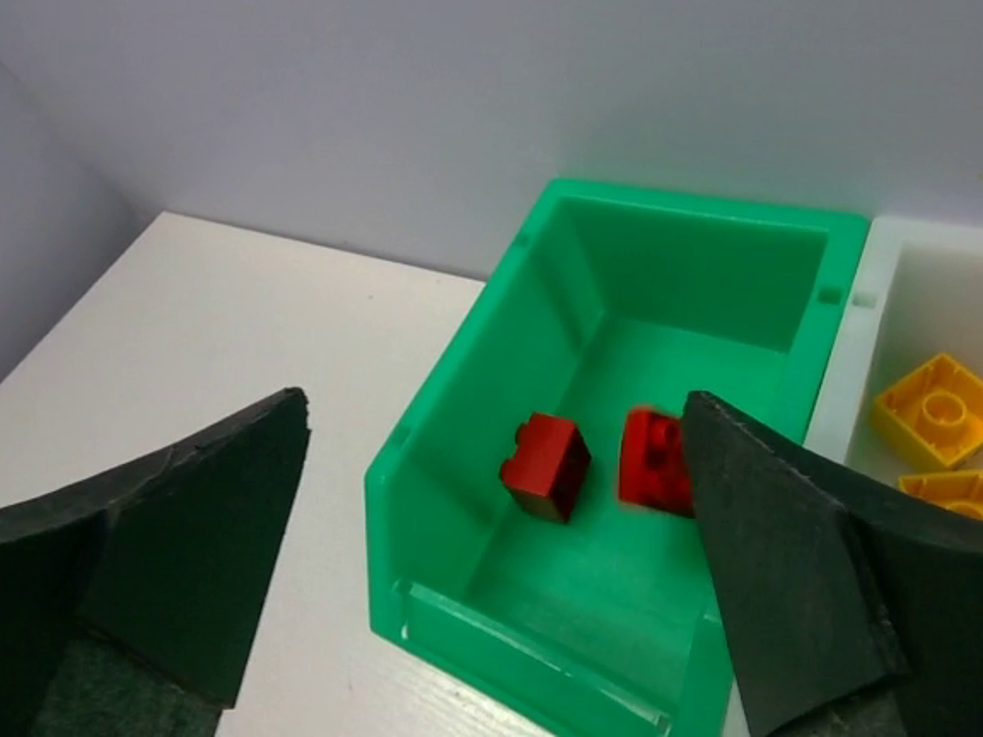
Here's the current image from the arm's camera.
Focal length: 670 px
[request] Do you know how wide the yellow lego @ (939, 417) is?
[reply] ~3.6 centimeters.
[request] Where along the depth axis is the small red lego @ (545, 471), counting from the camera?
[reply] ~24.9 centimeters.
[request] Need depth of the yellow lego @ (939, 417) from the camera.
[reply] ~23.0 centimeters.
